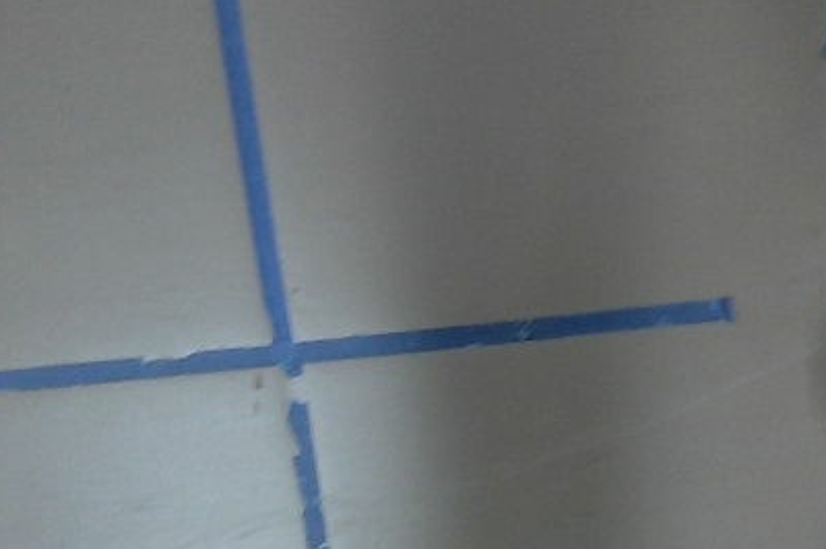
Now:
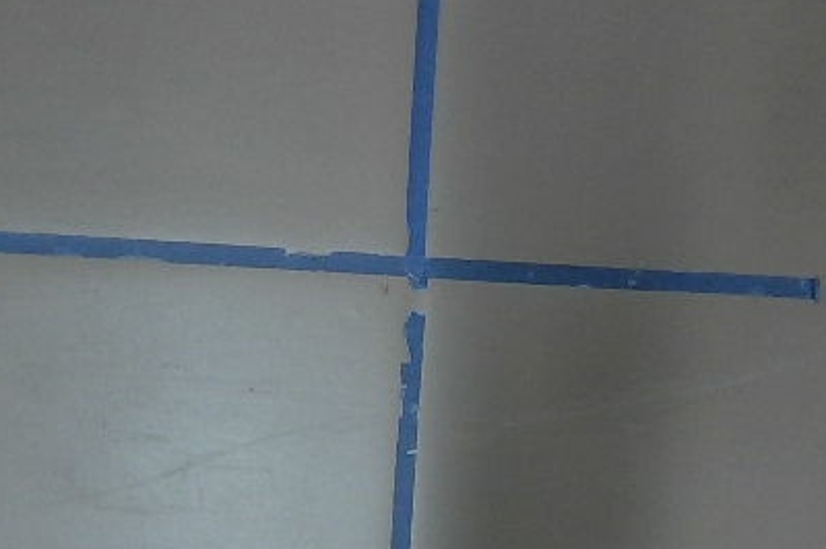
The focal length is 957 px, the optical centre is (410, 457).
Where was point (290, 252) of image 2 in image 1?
[147, 361]
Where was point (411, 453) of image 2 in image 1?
[323, 546]
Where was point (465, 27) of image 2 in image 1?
[289, 84]
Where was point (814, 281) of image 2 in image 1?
[726, 301]
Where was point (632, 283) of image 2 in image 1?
[527, 332]
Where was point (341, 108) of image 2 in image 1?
[171, 196]
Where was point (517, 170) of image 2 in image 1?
[377, 231]
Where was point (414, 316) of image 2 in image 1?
[295, 406]
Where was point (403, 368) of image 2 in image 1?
[296, 461]
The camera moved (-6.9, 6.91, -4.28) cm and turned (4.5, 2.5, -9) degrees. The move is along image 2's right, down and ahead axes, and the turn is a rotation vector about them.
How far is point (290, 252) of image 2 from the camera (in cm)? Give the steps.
Same point in image 1: (147, 361)
Lens distortion: small
Without the rotation = (147, 361) rotated by (-4.5, -2.5, 9) degrees = (116, 392)
Shift in x = 116 − 290 = -174 px
Pixels from centre = 116 − 410 = -294 px
Depth = (focal length × move right − pixels from centre × move ahead) / shift = (957 × (-6.9) − (-294) × (-4.28)) / (-174) = (-6603.3 − 1258.32) / (-174) = -7861.62 / (-174) = 45.2 cm
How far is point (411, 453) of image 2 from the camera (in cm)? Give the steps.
Same point in image 1: (323, 546)
Lens distortion: small
Without the rotation = (323, 546) rotated by (-4.5, -2.5, 9) degrees = (261, 605)
Shift in y = 605 − 453 = 152 px
Pixels from centre = 605 − 457 = 148 px
Depth = (focal length × move down − pixels from centre × move ahead) / shift = (957 × 6.91 − 148 × (-4.28)) / 152 = (6612.87 − (-633.44)) / 152 = 7246.31 / 152 = 47.7 cm
